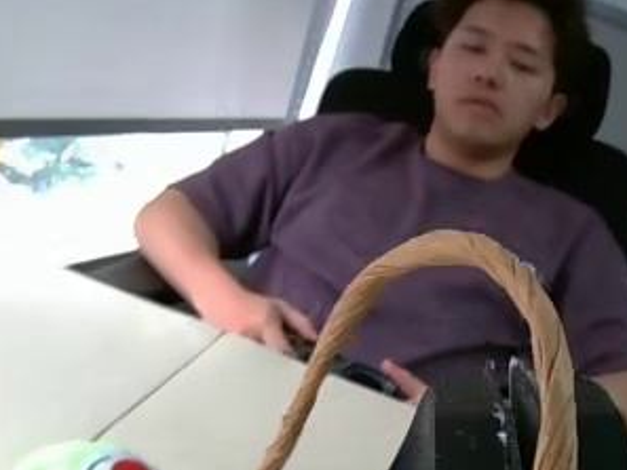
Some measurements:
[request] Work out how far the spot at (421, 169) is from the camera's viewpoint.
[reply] 108.7 centimeters
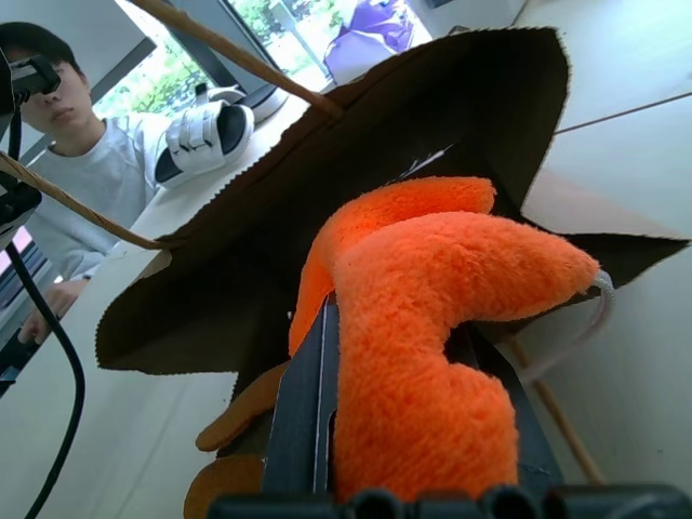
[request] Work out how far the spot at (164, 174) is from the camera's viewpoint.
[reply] 71.9 centimeters
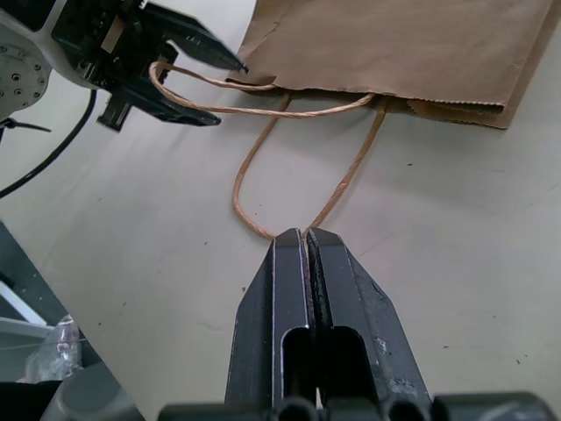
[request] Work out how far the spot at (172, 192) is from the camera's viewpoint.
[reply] 24.4 centimeters
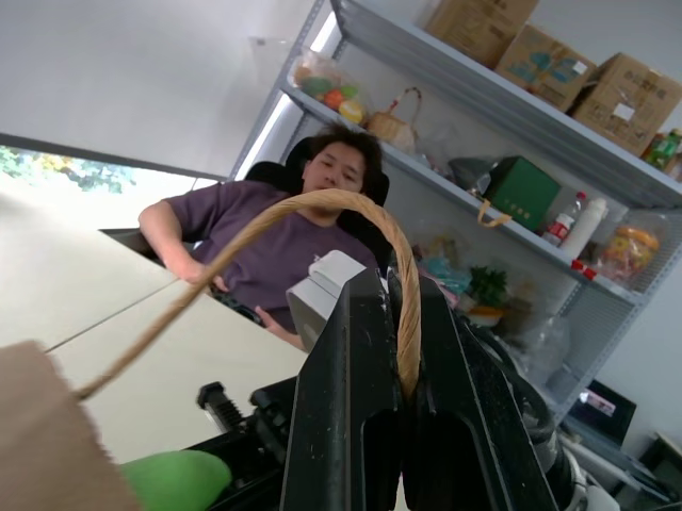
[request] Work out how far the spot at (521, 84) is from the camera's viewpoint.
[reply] 140.7 centimeters
